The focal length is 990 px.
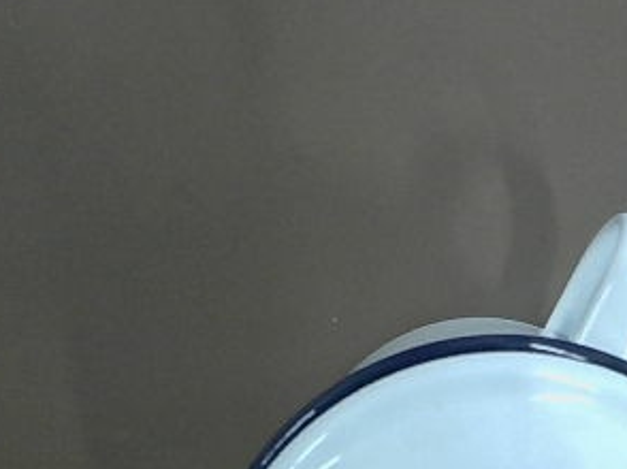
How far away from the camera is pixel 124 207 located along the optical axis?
0.288 m

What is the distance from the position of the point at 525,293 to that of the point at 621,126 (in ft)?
0.177

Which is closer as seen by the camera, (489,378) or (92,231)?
(489,378)

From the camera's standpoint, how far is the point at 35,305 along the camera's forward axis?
293 millimetres

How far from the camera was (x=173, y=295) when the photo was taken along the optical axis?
28.7 cm

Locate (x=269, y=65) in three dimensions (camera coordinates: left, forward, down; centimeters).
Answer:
(1.2, 28.1, -4.8)

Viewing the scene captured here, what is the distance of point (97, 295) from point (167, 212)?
3.1 cm

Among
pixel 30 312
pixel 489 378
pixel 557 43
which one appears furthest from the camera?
pixel 30 312

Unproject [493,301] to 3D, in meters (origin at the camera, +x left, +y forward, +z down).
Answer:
(-0.051, 0.275, 0.019)

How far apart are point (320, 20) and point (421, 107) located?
0.122 ft

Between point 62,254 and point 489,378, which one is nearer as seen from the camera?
point 489,378

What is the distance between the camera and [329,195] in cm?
28.0

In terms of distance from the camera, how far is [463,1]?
0.897 ft

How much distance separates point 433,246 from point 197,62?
8.4 cm

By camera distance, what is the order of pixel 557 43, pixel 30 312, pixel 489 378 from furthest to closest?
pixel 30 312
pixel 557 43
pixel 489 378

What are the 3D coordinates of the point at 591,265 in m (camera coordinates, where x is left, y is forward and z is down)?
(-0.065, 0.227, 0.007)

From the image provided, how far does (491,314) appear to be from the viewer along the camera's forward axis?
27.5cm

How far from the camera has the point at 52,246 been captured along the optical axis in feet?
0.956

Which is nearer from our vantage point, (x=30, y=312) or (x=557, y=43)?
(x=557, y=43)

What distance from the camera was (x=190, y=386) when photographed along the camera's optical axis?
11.31 inches

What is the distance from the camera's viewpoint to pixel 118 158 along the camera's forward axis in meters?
0.288

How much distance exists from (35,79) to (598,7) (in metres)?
0.159

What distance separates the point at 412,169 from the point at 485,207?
0.023m
